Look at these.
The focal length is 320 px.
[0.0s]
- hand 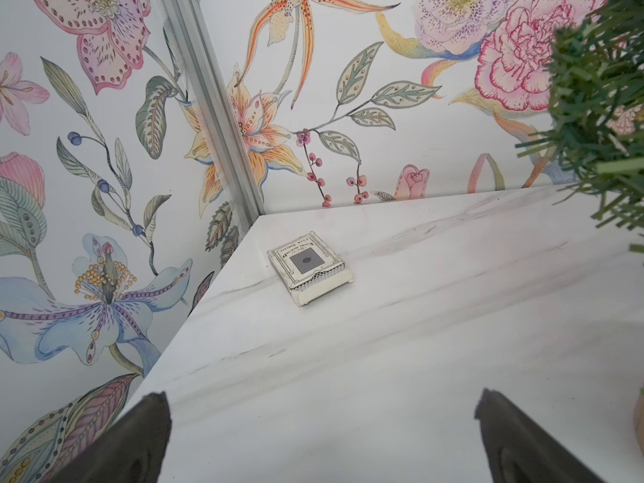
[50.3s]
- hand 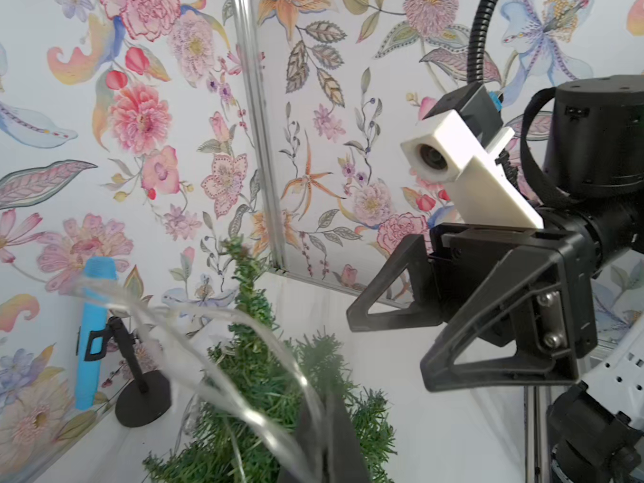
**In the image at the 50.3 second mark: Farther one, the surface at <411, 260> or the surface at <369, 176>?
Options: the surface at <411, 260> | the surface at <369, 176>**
the surface at <369, 176>

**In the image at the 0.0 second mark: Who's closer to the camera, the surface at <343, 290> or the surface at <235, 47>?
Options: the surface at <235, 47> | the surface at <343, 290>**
the surface at <343, 290>

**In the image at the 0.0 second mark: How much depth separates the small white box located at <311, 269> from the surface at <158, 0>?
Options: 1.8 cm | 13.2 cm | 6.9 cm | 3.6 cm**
6.9 cm

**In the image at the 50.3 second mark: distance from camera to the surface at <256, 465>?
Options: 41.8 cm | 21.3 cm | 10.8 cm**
21.3 cm

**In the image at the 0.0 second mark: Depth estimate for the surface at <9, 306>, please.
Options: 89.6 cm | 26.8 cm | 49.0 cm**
26.8 cm

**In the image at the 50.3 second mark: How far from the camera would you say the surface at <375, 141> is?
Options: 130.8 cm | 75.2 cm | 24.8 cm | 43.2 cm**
75.2 cm

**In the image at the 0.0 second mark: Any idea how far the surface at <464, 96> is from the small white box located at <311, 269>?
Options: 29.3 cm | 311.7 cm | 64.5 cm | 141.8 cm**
29.3 cm

